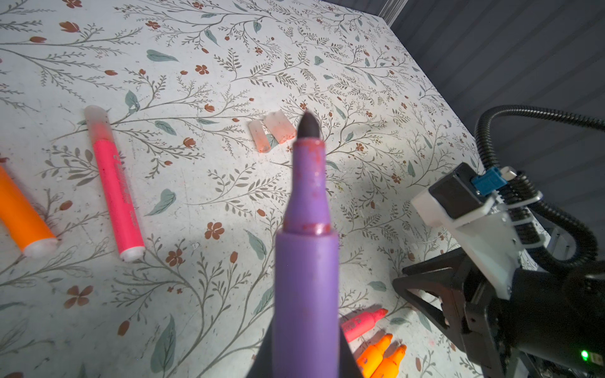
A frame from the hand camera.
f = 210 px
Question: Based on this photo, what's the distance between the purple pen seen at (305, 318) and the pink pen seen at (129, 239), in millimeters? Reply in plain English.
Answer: The distance separating the purple pen seen at (305, 318) and the pink pen seen at (129, 239) is roughly 172 millimeters.

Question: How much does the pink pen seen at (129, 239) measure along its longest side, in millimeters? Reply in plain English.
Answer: Measured along its longest side, the pink pen seen at (129, 239) is about 136 millimeters.

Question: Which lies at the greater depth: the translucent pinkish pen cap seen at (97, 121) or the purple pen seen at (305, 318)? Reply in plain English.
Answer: Looking at the translucent pinkish pen cap seen at (97, 121) and the purple pen seen at (305, 318), the one further back is the translucent pinkish pen cap.

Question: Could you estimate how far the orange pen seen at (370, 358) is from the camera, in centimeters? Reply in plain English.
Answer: The estimated depth of the orange pen seen at (370, 358) from the camera is 19.1 centimeters.

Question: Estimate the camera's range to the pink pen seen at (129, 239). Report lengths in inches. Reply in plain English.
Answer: The depth of the pink pen seen at (129, 239) is 6.2 inches.

